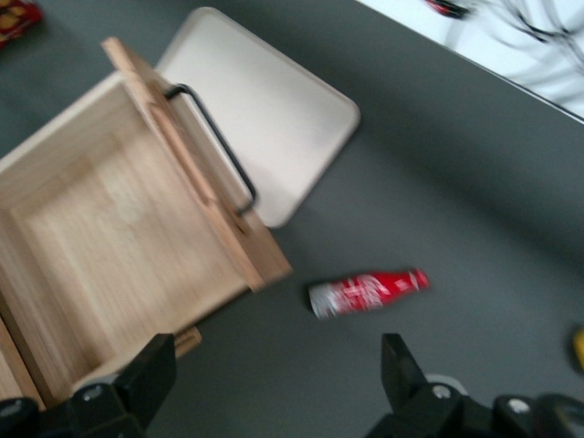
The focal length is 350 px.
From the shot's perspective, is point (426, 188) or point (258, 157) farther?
point (258, 157)

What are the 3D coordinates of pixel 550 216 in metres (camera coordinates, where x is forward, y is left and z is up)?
(0.566, -0.413, 0.004)

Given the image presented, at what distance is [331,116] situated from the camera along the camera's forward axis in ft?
2.044

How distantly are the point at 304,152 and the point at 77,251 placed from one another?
1.259 ft

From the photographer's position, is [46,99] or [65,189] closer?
[65,189]

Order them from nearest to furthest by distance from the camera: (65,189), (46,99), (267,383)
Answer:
(65,189), (267,383), (46,99)

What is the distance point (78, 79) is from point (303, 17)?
0.473 meters

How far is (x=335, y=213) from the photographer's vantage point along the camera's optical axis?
62.5 centimetres

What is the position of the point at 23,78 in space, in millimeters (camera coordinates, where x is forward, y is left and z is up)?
(738, 578, 300)

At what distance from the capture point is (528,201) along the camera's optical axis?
57.1cm

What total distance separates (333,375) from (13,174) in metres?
0.563

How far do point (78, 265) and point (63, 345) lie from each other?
0.092m

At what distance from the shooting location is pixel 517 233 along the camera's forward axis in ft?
1.883

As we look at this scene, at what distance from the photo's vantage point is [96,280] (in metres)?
0.420

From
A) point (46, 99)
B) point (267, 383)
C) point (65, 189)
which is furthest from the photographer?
point (46, 99)

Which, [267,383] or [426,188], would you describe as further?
[267,383]

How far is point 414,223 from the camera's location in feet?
1.975

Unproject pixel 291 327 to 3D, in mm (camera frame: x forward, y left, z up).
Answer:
(640, 9, -196)

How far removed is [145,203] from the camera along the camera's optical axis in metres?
0.411

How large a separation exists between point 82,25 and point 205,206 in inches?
26.15

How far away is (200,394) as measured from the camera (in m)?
0.671

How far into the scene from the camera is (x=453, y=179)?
0.591 m

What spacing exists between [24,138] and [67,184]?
443 mm
